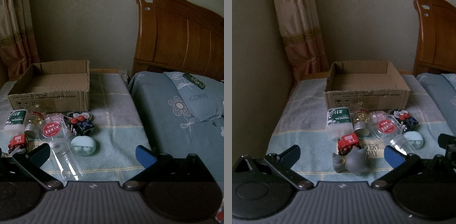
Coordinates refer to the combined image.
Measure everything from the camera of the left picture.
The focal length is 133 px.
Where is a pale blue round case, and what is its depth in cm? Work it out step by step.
Location: (82, 145)
Opposite edges: (70, 145), (96, 145)
Span in the image = 96 - 70 = 26 px
Actual span: about 6.1 cm
Distance = focal length * actual span / span in the image = 133 * 6.1 / 26 = 31.2 cm
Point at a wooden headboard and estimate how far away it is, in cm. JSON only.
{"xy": [187, 36], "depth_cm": 63.6}
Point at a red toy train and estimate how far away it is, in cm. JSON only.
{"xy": [17, 143], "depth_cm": 28.4}
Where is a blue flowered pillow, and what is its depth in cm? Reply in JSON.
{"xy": [192, 95], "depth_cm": 57.0}
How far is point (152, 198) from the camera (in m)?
0.043
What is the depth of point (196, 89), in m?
0.578
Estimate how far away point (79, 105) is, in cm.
38.0
